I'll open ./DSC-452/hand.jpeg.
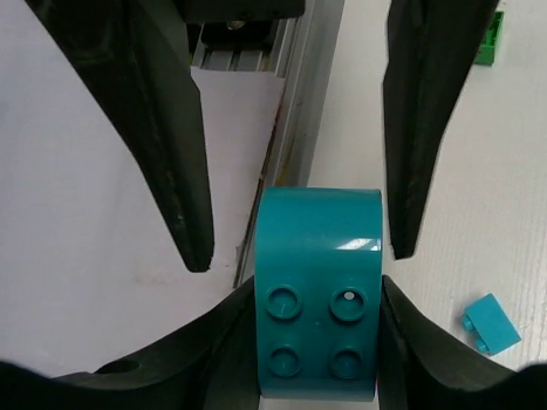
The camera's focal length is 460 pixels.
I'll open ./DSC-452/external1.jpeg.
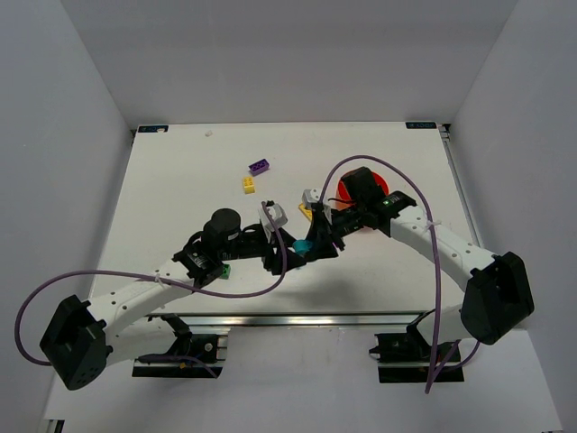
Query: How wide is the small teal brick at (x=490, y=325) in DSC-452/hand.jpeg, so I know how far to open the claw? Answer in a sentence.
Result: The small teal brick at (x=490, y=325) in DSC-452/hand.jpeg is roughly 2.2cm across.
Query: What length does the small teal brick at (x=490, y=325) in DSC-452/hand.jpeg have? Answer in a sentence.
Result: The true length of the small teal brick at (x=490, y=325) in DSC-452/hand.jpeg, not its pixel size, is 3.2cm.
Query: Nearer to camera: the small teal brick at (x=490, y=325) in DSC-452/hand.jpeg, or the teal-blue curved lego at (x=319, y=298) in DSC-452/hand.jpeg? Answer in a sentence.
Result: Between the small teal brick at (x=490, y=325) in DSC-452/hand.jpeg and the teal-blue curved lego at (x=319, y=298) in DSC-452/hand.jpeg, the lens is nearest to the teal-blue curved lego.
